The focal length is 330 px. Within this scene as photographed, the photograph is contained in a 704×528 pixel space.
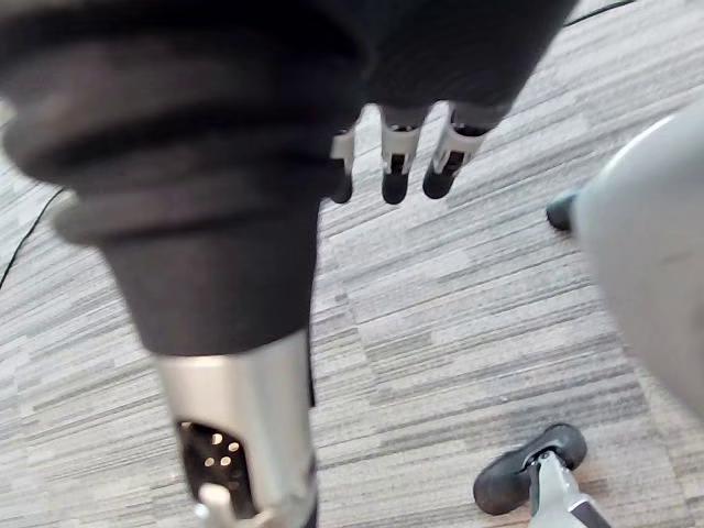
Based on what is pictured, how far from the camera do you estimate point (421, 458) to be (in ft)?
1.834

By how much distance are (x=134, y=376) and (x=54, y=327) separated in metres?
0.289

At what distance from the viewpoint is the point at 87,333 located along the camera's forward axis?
2.616ft

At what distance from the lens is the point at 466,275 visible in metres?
0.564

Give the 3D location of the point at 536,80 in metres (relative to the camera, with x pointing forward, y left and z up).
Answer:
(0.564, -0.333, 0.336)

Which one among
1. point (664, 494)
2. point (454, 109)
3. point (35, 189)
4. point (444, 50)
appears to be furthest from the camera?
point (35, 189)

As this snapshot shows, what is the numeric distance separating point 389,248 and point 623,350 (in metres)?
0.389

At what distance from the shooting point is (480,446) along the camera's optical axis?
0.535 metres

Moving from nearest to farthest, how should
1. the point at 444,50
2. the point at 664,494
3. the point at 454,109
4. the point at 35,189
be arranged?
the point at 444,50 < the point at 454,109 < the point at 664,494 < the point at 35,189

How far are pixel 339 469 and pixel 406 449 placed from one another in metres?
0.130

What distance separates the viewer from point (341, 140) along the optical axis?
136 mm

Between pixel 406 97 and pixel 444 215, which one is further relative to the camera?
pixel 444 215

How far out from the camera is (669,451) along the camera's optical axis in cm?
46.3

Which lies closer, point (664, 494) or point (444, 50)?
point (444, 50)

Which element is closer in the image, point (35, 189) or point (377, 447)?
point (377, 447)

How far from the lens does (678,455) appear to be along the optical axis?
45.9 cm

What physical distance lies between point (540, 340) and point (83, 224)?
1.984 ft

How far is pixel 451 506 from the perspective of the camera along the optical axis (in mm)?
539

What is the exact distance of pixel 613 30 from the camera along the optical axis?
53.7cm

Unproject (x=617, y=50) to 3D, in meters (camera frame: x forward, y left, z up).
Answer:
(0.533, -0.454, 0.374)

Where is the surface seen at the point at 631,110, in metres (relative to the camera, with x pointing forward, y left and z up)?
(0.519, -0.462, 0.265)

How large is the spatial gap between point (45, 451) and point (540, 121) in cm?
129.5

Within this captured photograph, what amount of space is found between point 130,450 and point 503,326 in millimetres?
816
